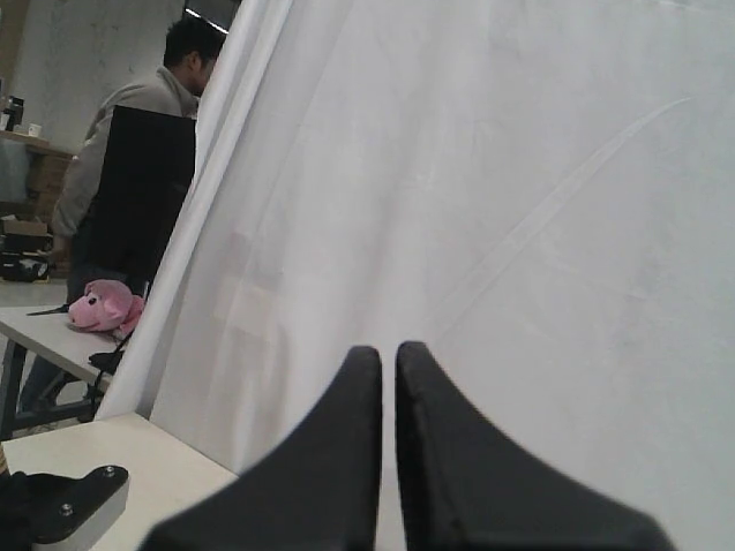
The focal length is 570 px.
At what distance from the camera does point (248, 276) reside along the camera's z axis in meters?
0.863

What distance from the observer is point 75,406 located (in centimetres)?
135.8

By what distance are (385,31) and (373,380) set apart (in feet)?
2.671

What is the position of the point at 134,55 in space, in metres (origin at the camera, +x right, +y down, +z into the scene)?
(-1.569, -1.481, 3.801)

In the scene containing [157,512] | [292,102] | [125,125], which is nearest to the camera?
[157,512]

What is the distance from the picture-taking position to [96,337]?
4.042 feet

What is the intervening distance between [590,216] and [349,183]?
1.075 ft

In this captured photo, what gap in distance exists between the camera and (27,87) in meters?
3.501

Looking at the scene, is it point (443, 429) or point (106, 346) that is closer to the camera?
point (443, 429)

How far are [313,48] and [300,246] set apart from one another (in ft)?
0.979

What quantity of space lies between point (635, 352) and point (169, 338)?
26.88 inches

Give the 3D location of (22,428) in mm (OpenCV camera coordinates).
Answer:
(-765, 338, 1285)

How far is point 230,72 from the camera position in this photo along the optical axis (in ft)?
2.600

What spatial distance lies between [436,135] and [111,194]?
0.722m

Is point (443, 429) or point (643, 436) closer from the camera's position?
point (443, 429)

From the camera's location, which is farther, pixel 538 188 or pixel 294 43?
pixel 294 43

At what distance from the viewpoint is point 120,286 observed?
1246 millimetres

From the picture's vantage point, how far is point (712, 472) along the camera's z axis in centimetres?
62.3

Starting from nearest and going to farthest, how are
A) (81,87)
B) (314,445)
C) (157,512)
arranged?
(314,445)
(157,512)
(81,87)

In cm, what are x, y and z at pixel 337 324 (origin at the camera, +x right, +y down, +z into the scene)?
(-4.3, 6.9, 80.8)

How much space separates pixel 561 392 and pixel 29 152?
365.2 cm

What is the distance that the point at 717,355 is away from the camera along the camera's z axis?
634mm

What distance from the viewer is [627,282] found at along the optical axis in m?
0.673
